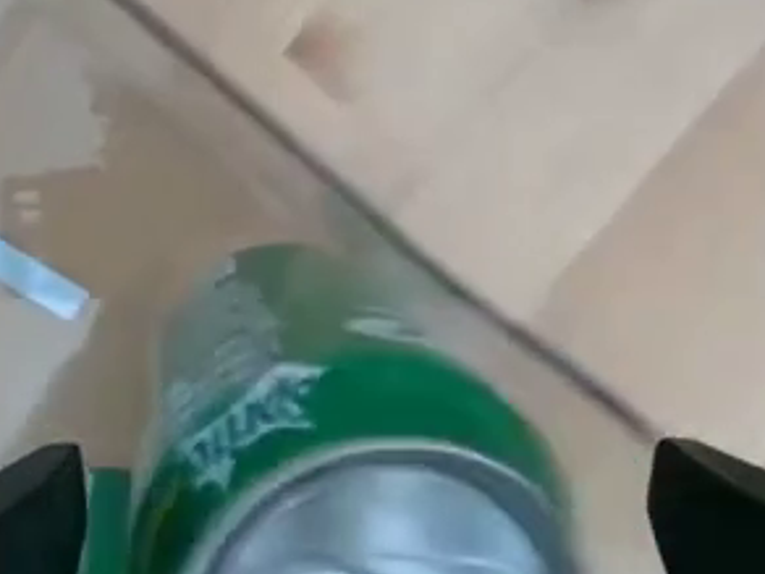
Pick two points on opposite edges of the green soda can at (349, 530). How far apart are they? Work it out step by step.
Actual size ≈ 5.7 cm
Edge pixels: (132, 530), (567, 530)
Size in the image = 567 - 132 = 435 px
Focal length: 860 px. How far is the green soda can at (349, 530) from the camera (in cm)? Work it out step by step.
Depth = focal length · actual size / size in the image = 860 · 5.7 / 435 = 11.3 cm
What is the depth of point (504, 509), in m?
0.108
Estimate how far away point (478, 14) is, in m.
0.215
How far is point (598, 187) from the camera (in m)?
0.230
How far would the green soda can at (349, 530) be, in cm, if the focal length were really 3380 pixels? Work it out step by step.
Depth = focal length · actual size / size in the image = 3380 · 5.7 / 435 = 44.3 cm
